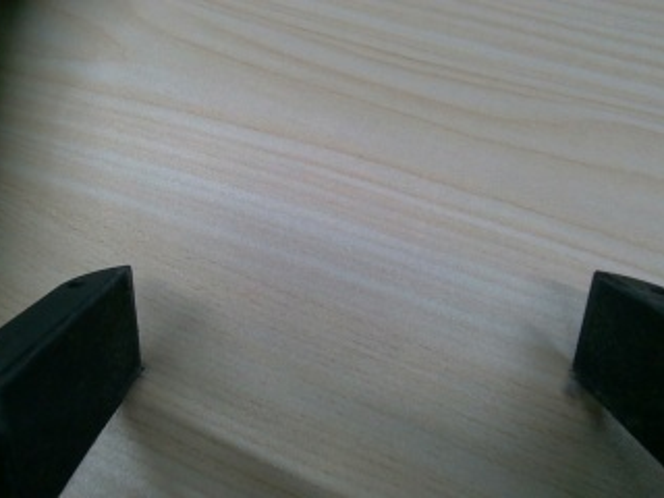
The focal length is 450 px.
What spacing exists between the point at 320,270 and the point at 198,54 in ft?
0.271

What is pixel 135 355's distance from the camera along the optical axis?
8.9cm

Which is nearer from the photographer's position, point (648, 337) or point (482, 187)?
point (648, 337)

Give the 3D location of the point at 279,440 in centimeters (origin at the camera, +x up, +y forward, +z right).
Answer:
(-3.8, 8.8, -1.0)

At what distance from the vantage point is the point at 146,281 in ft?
0.335

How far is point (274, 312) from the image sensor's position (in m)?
0.100

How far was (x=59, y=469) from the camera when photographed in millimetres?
59

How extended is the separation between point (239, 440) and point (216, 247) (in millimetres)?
44

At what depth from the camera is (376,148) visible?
0.403 ft

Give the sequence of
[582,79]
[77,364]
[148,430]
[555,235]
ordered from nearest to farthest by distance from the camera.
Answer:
[77,364]
[148,430]
[555,235]
[582,79]

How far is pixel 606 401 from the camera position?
3.08 inches

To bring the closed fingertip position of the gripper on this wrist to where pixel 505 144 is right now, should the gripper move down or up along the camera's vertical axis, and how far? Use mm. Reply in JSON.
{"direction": "up", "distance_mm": 35}

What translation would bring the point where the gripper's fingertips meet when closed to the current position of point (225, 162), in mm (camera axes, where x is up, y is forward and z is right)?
(29, 6, -32)

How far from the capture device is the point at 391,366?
3.75 inches

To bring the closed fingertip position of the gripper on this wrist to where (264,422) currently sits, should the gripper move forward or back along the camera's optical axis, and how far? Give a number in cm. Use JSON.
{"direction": "back", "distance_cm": 2.4}

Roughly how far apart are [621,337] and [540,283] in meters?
0.032

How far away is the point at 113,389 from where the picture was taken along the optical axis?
2.85 inches

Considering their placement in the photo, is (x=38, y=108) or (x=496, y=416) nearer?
(x=496, y=416)

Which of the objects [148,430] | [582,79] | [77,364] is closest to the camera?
[77,364]

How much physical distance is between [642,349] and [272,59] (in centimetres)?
12.0

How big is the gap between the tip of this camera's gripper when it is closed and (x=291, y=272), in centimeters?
1.5

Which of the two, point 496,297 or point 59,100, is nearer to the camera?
point 496,297

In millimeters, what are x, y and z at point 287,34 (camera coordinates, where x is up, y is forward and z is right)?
(69, 144, -14)

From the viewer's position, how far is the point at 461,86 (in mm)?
136

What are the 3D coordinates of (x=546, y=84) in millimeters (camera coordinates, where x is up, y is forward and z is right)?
(49, 138, 64)

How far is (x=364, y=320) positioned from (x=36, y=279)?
7.6cm
